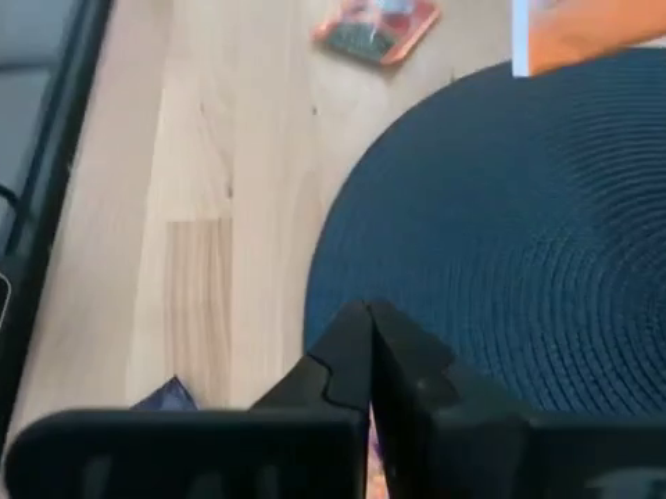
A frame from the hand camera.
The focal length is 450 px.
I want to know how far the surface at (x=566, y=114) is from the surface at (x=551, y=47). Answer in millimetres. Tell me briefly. I get 132mm.
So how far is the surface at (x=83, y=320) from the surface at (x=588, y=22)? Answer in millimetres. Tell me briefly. Roughly 237mm in a straight line.
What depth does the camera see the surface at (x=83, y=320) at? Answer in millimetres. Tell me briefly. I'd say 211mm.
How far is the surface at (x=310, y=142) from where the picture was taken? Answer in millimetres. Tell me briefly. I'd estimate 261mm.
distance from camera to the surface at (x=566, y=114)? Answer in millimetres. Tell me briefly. 263mm, roughly.
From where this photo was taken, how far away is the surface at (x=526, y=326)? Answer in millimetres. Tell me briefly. The depth is 202mm.
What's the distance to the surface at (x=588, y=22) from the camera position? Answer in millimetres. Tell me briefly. The surface at (x=588, y=22) sits about 144mm away.
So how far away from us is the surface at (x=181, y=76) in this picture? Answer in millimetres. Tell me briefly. Maybe 293mm.
